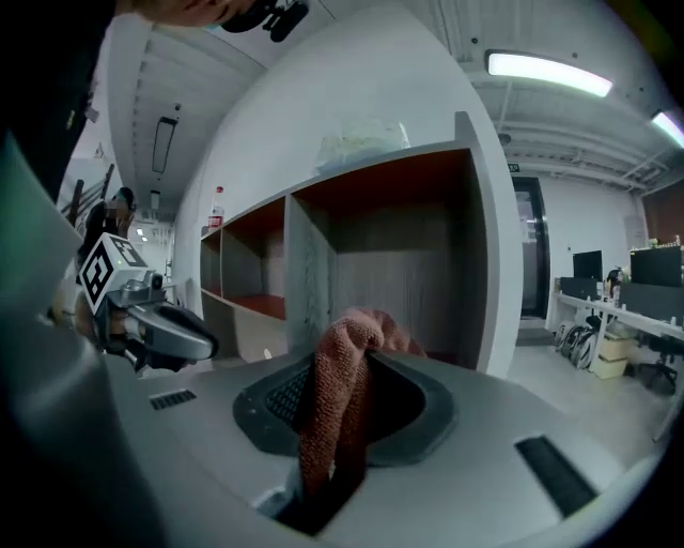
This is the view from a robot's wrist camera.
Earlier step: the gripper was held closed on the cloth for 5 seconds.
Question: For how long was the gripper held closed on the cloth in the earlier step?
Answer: It was held closed for 5 seconds.

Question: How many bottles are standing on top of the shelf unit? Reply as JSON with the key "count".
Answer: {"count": 1}

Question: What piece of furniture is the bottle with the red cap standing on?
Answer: the shelf unit

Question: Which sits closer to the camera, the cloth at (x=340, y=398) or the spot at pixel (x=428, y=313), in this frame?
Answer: cloth at (x=340, y=398)

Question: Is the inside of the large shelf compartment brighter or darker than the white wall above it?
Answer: darker

